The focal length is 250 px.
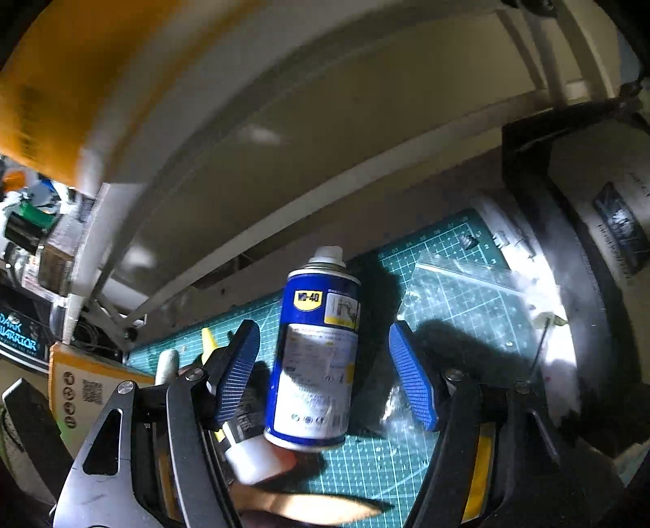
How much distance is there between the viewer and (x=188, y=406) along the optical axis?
56 mm

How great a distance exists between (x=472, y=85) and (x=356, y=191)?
11.6 centimetres

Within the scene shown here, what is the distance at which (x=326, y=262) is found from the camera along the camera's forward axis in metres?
0.118

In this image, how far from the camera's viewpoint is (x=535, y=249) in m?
0.095

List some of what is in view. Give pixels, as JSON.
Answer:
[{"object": "clear plastic bag", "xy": [455, 284]}]

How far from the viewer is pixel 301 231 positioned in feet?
0.624

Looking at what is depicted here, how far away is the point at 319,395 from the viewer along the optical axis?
93 mm

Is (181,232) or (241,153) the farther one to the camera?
(181,232)

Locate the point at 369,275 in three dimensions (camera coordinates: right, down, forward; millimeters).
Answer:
(28, 8, 146)

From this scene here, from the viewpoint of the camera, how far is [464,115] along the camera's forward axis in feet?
0.397

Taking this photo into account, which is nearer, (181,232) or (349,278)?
(349,278)

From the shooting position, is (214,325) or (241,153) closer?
(241,153)

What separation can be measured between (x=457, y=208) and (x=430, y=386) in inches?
4.06

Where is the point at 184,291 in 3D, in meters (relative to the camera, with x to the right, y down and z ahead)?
(-0.163, 0.035, 0.262)

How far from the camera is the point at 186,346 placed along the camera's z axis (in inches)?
9.07

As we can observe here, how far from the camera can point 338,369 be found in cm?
9.9

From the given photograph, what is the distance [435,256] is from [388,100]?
99 mm

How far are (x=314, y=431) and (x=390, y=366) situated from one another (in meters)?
0.053
